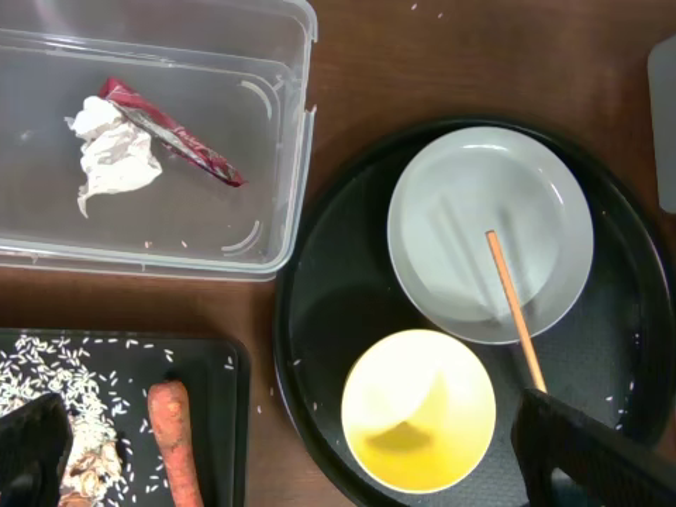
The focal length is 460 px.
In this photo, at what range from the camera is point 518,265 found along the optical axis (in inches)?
16.72

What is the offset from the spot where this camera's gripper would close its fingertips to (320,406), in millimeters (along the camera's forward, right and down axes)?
(284, -5, 93)

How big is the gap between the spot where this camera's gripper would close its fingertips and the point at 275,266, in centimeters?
24.6

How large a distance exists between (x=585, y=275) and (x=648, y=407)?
5.28 inches

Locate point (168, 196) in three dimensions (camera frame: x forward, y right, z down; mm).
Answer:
(367, -141, -47)

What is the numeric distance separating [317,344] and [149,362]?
136 mm

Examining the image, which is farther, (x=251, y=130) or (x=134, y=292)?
(x=251, y=130)

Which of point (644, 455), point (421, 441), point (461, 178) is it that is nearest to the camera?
point (644, 455)

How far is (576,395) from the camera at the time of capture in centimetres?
42.6

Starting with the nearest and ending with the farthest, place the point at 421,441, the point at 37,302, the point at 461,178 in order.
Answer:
the point at 37,302 → the point at 421,441 → the point at 461,178

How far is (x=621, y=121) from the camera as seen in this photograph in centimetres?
47.2

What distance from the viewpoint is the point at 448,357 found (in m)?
0.373

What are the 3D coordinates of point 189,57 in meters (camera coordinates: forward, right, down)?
(0.378, -0.127, -0.167)

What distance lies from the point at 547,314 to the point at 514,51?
252 mm

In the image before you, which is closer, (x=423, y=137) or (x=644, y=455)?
(x=644, y=455)

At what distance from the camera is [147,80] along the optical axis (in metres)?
0.373

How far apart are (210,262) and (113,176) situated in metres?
0.099

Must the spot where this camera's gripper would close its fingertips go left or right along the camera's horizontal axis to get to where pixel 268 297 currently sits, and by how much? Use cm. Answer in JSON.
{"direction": "left", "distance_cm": 4.9}

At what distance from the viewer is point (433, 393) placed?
39.3 centimetres

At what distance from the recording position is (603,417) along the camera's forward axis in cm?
42.9

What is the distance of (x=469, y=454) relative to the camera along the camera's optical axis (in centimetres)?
35.9

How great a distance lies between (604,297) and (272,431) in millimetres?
324

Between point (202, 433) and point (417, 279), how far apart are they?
21.9 centimetres

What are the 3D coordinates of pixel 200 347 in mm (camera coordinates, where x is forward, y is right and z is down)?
(361, -112, 76)

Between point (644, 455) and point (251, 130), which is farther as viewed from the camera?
point (251, 130)

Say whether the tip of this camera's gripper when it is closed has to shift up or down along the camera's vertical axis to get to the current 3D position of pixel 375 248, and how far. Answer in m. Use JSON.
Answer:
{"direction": "up", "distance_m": 0.038}

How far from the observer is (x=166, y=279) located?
36.4 cm
